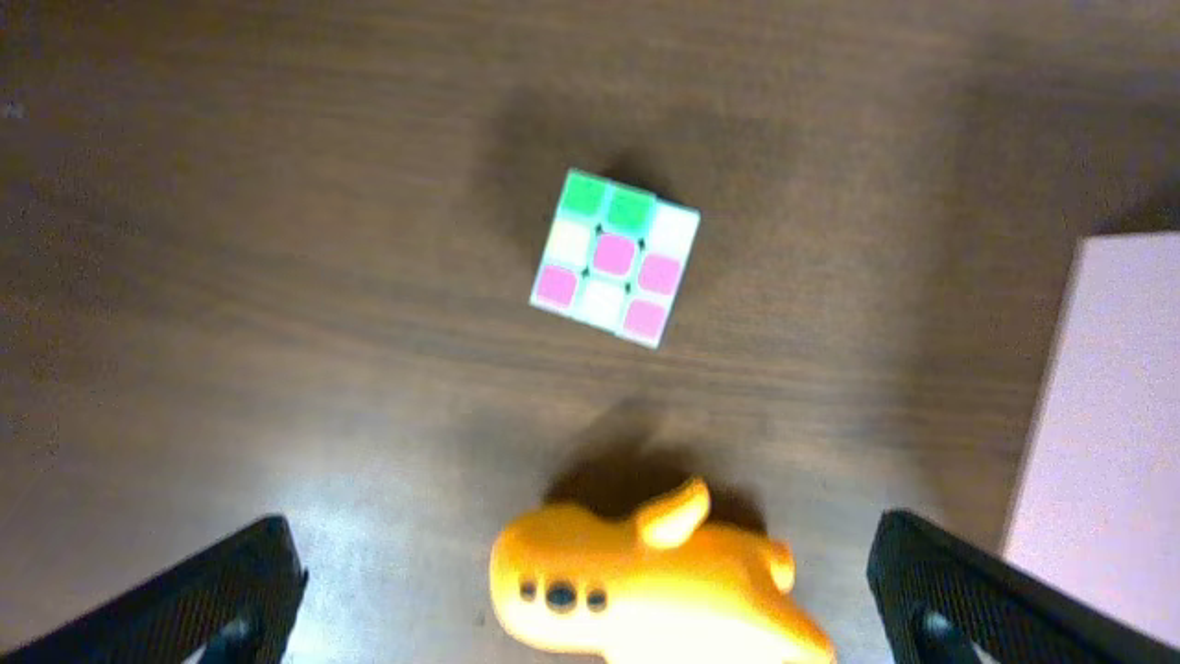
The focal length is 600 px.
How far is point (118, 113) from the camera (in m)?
0.323
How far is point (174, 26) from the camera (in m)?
0.314
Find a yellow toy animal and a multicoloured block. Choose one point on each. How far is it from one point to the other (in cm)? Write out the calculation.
Yellow toy animal: pixel (653, 589), depth ≈ 25.3 cm
Multicoloured block: pixel (620, 233), depth ≈ 24.0 cm
Difference across the image ≈ 14.9 cm
Depth difference = 25.3 - 24.0 = 1.3 cm
Straight-line distance = √(difference across the image² + depth difference²) = √(14.9² + 1.3²) = 15.0 cm
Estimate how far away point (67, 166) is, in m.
0.331
